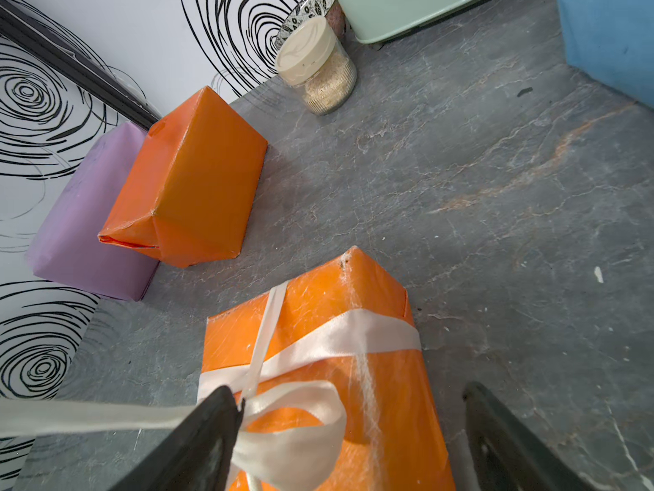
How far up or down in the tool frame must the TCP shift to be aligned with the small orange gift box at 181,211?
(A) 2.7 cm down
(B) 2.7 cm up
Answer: A
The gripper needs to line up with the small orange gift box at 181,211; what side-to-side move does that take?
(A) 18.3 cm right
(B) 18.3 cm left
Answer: B
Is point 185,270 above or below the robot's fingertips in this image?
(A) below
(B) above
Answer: B
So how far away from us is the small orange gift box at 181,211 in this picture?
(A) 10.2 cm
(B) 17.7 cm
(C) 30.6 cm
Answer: C
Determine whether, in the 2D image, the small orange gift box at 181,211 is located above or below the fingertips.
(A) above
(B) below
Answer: A
